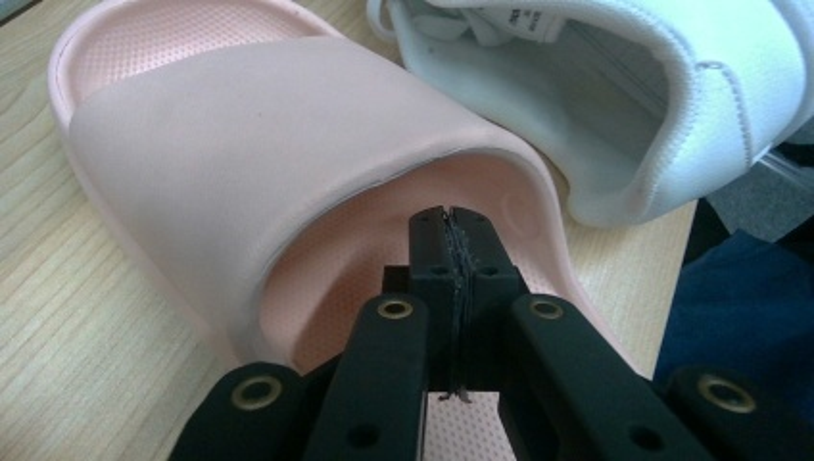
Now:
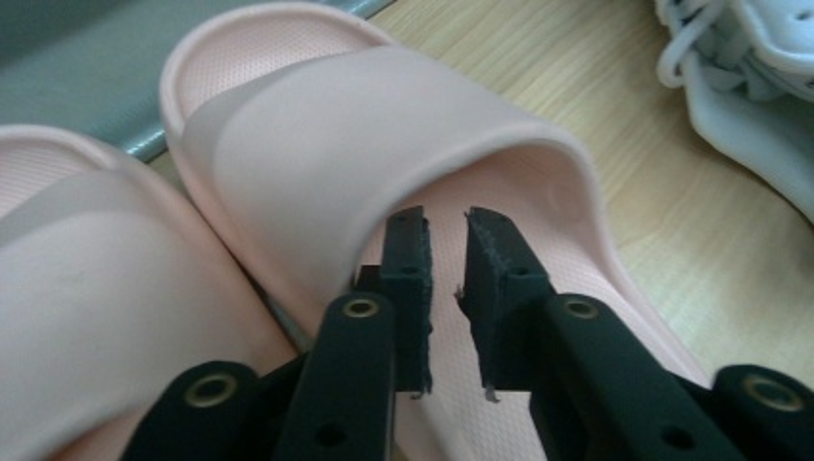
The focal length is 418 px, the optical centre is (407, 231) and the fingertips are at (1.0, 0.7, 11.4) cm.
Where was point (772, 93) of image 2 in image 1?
[499, 37]
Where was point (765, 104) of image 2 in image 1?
[497, 48]
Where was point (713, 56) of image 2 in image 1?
[431, 4]
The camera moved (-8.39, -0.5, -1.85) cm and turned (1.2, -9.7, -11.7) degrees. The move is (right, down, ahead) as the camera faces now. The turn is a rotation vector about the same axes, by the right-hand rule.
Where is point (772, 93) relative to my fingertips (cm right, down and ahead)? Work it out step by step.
In image 1: (499, 37)
Lens distortion: small
Without the rotation = (499, 37) rotated by (-1.2, 9.7, 11.7) degrees = (615, 67)
Parallax in x = 615 - 772 = -157 px
Pixels from centre = 615 - 407 = 208 px
Depth = (focal length * move right - pixels from centre * move ahead) / parallax = (418 * (-8.39) - 208 * (-1.85)) / (-157) = (-3507.02 - (-384.8)) / (-157) = -3122.22 / (-157) = 19.9 cm
Right of the camera ≈ 17.6 cm
Down from the camera ≈ -6.6 cm
Offset = (right, down, depth) - fingertips = (17.6, -6.6, 19.9) - (1.0, 0.7, 11.4) = (16.6, -7.3, 8.5) cm
Between the fingers? no
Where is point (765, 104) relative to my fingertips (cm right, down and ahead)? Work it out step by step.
In image 1: (497, 48)
Lens distortion: small
Without the rotation = (497, 48) rotated by (-1.2, 9.7, 11.7) degrees = (610, 78)
Parallax in x = 610 - 765 = -155 px
Pixels from centre = 610 - 407 = 203 px
Depth = (focal length * move right - pixels from centre * move ahead) / parallax = (418 * (-8.39) - 203 * (-1.85)) / (-155) = (-3507.02 - (-375.55)) / (-155) = -3131.47 / (-155) = 20.2 cm
Right of the camera ≈ 17.5 cm
Down from the camera ≈ -6.2 cm
Offset = (right, down, depth) - fingertips = (17.5, -6.2, 20.2) - (1.0, 0.7, 11.4) = (16.5, -6.9, 8.8) cm
Between the fingers? no
